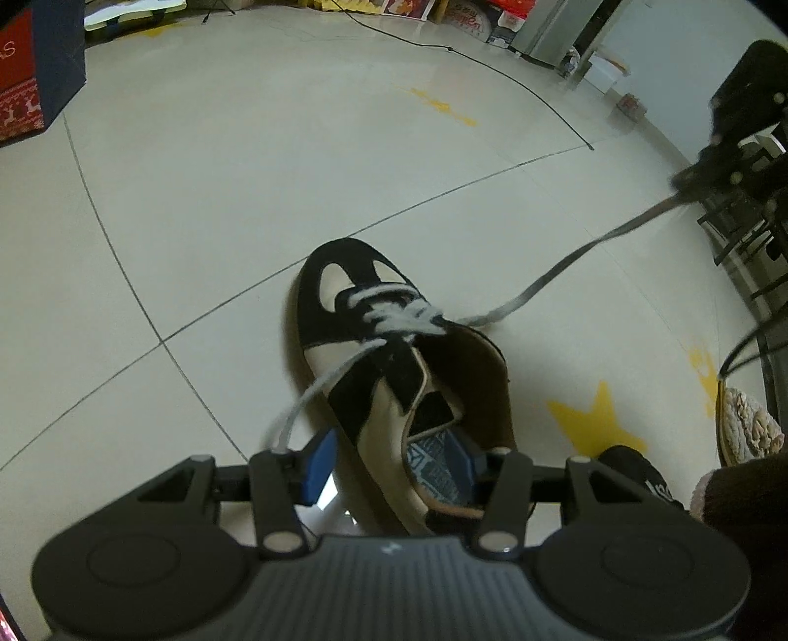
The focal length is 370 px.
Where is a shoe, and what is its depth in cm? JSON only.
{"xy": [400, 374], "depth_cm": 19.1}
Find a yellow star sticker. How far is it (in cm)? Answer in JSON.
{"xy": [595, 430], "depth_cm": 33.7}
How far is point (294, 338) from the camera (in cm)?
27.2
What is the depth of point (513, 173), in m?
0.540
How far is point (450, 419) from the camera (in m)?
0.228
